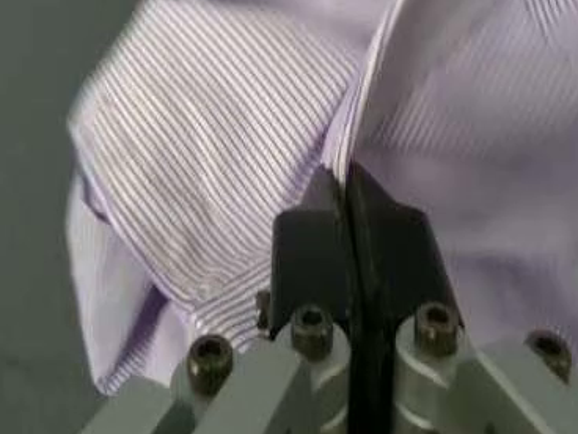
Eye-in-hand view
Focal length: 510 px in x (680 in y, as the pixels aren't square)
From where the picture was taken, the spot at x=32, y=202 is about 33.9 centimeters away.
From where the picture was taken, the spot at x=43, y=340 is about 31.9 centimeters away.
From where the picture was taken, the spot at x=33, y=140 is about 34.8 centimeters away.
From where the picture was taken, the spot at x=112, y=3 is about 35.2 centimeters away.
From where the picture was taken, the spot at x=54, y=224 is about 33.1 centimeters away.
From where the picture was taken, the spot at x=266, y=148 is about 16.4 centimeters away.
